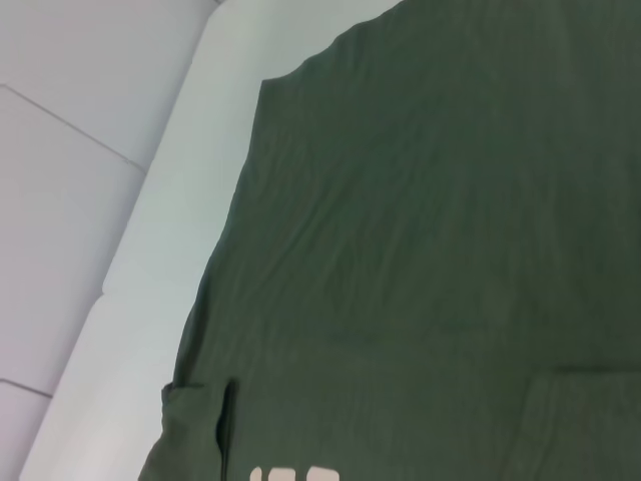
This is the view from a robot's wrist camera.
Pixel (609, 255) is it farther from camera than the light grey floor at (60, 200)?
no

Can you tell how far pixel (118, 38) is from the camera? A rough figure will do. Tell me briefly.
From the lens, pixel (118, 38) is about 101 centimetres away.

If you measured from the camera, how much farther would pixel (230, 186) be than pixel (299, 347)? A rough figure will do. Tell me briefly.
Behind pixel (299, 347), at a greater camera distance, sits pixel (230, 186), by 25 centimetres.

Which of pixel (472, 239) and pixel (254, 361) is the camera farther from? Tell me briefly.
Comparing pixel (254, 361) and pixel (472, 239), the more distant object is pixel (254, 361).

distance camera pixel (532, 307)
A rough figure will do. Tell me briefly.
Relative to the camera, pixel (532, 307) sits at a depth of 35 centimetres.

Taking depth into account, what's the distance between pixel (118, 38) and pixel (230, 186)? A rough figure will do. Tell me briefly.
The actual distance between pixel (118, 38) and pixel (230, 186) is close to 45 centimetres.

